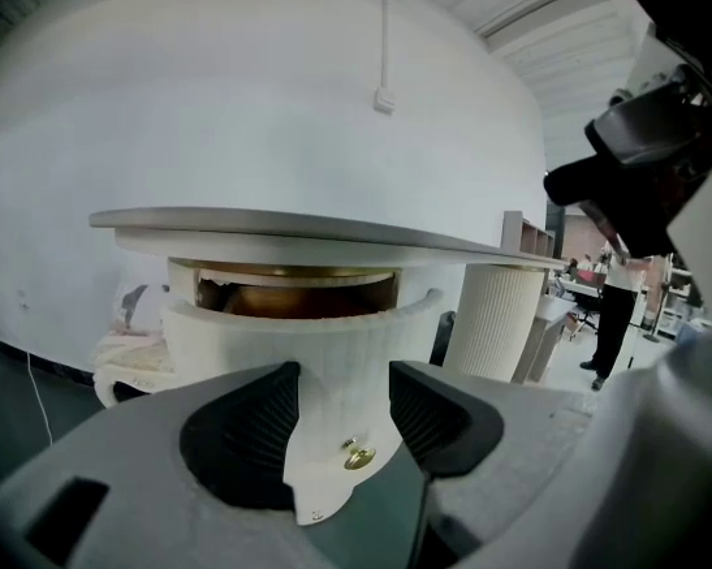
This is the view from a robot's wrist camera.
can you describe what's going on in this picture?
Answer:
a gripper with black ridged pads is in front of a pale, curved piece of furniture with an open drawer under a flat top. a plain white wall is behind it. off to the right, a person in dark trousers is standing in a busy room with desks and shelves.
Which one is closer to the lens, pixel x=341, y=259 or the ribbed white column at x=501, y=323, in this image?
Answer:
pixel x=341, y=259
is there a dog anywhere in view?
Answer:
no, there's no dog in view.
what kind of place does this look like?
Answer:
an indoor workspace or lab
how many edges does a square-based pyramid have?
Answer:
a square-based pyramid has eight edges.
